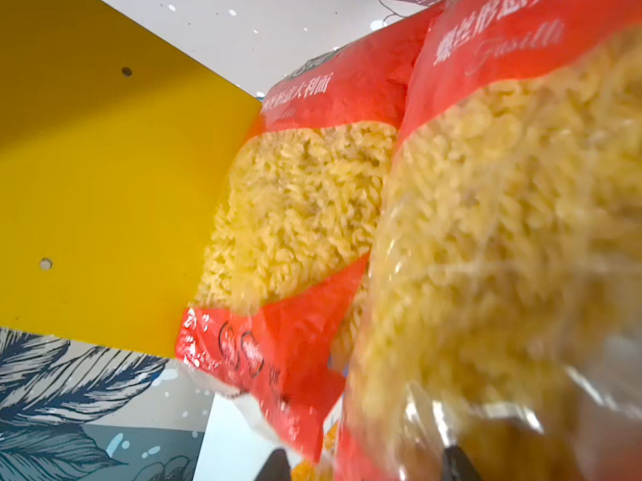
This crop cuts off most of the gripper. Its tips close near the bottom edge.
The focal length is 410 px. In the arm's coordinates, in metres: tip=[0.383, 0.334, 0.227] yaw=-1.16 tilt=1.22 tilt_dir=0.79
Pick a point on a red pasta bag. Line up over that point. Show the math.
Red pasta bag: pixel (273, 316)
Where the gripper would land: (405, 472)
Offset right in the image: about -0.072 m
Offset up in the image: about 0.062 m
Image right, in the arm's axes = (cos(yaw), sin(yaw)) = (cos(-1.16), sin(-1.16)) = (0.399, -0.917)
Image up, in the arm's axes = (-sin(yaw), cos(yaw)) = (0.917, 0.399)
Move = offset right * image right + offset up * image up = -0.072 * (0.399, -0.917) + 0.062 * (0.917, 0.399) = (0.028, 0.091) m
Target = tip + move = (0.383, 0.334) + (0.028, 0.091) = (0.411, 0.425) m
Distance to move = sqrt(0.028^2 + 0.091^2) = 0.095 m
Lined up before moving (within 0.02 m)? 0.095 >= 0.02, so no
